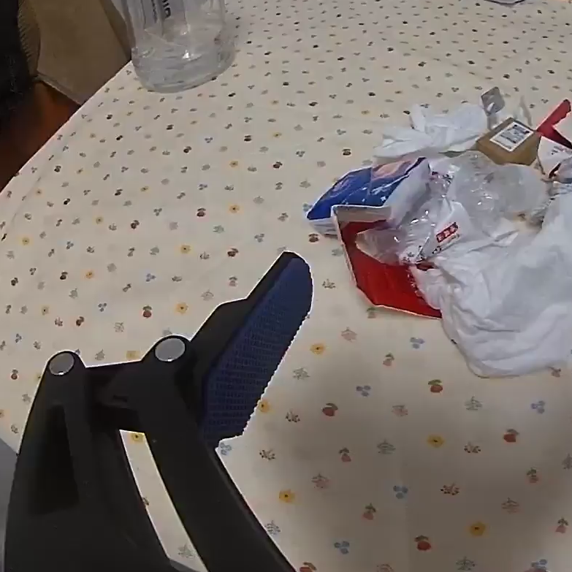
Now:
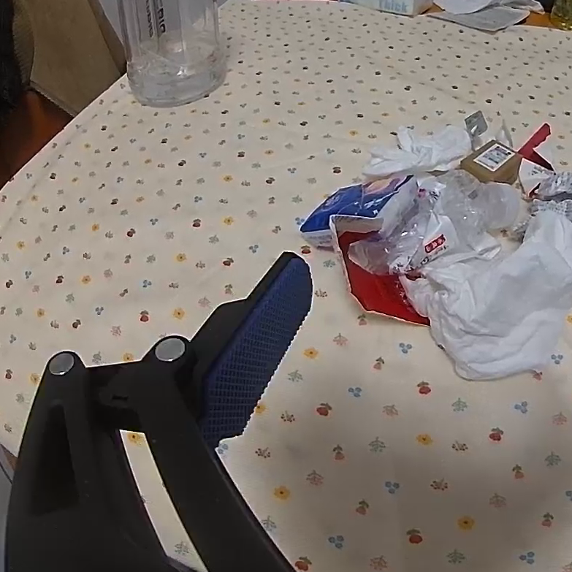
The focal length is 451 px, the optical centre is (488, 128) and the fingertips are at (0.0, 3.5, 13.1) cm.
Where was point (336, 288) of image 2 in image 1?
[344, 279]
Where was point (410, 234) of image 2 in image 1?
[422, 222]
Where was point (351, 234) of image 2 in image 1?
[357, 224]
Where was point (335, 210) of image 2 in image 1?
[342, 196]
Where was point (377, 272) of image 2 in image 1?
[387, 262]
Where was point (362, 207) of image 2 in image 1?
[370, 194]
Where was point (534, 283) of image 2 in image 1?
[553, 274]
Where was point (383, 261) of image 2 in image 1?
[393, 250]
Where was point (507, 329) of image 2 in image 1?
[523, 324]
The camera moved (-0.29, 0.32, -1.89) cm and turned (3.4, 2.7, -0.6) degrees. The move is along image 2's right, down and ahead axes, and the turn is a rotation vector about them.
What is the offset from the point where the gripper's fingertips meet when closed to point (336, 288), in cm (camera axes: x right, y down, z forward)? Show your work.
Same point in image 1: (344, 279)
Lens distortion: too large to triangulate
Estimated depth: about 25.8 cm
Right of the camera: about -9.5 cm
Down from the camera: about 10.0 cm
Offset = (right, down, depth) - fingertips = (-9.5, 10.0, 25.8) - (0.0, 3.5, 13.1) = (-9.5, 6.5, 12.7) cm
If I closed now, would that point be between the fingertips? no
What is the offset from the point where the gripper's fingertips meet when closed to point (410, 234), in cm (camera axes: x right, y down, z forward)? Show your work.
Same point in image 1: (422, 222)
Lens distortion: too large to triangulate
Estimated depth: about 25.6 cm
Right of the camera: about -4.6 cm
Down from the camera: about 6.2 cm
Offset = (right, down, depth) - fingertips = (-4.6, 6.2, 25.6) - (0.0, 3.5, 13.1) = (-4.6, 2.7, 12.5) cm
If I closed now, would that point be between the fingertips? no
